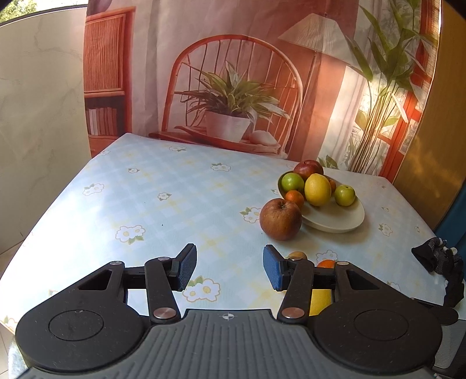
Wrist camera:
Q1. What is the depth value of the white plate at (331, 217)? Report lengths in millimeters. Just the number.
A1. 389

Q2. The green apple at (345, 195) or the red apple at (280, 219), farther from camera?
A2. green apple

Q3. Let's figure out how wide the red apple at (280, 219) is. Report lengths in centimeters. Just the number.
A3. 6.5

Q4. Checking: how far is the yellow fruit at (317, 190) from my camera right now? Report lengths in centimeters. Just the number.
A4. 38.0

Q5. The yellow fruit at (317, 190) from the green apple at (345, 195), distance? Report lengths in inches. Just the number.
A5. 3.3

